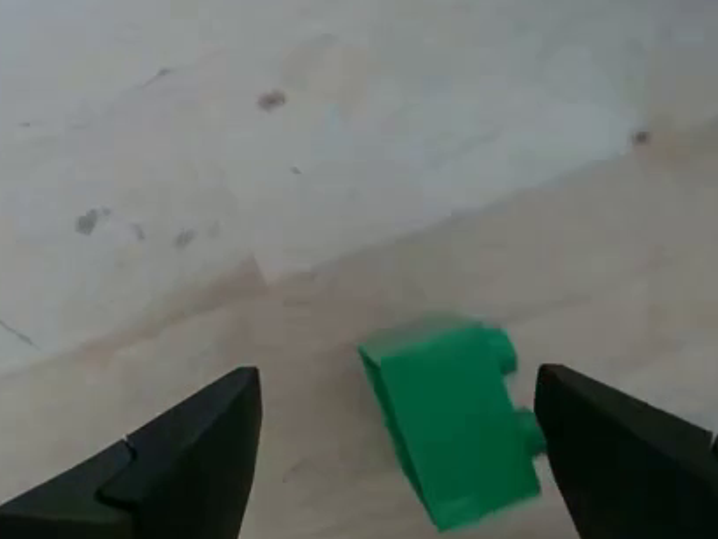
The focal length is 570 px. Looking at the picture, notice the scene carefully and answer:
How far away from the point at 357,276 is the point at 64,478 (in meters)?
0.08

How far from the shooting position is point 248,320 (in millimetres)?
128

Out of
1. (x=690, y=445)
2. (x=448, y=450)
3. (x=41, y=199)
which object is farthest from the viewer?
(x=41, y=199)

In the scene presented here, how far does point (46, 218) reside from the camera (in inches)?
4.86

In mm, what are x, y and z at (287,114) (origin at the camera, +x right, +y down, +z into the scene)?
(-16, -35, 129)

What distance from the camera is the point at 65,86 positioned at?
0.12 metres

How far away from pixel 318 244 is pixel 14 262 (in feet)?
0.22

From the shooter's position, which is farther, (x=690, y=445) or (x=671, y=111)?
(x=671, y=111)

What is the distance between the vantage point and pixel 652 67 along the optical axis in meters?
0.14

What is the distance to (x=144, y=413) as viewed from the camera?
125mm

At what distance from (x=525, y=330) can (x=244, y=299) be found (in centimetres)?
6.6

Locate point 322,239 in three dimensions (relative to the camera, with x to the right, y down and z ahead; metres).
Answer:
(-0.008, -0.007, 0.130)

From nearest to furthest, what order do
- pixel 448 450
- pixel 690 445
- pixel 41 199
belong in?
pixel 690 445
pixel 448 450
pixel 41 199

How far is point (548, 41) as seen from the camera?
0.447ft

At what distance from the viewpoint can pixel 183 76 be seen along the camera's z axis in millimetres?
127

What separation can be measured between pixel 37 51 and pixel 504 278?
117 mm

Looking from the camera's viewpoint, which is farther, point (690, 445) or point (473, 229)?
point (473, 229)

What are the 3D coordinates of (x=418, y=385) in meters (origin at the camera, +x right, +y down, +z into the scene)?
(0.011, 0.021, 0.104)

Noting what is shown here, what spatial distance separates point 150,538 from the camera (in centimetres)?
5.9

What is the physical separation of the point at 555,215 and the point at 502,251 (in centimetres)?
1.6

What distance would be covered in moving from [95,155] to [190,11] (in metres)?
0.04

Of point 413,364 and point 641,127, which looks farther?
point 641,127

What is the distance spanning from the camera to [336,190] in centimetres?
13.1
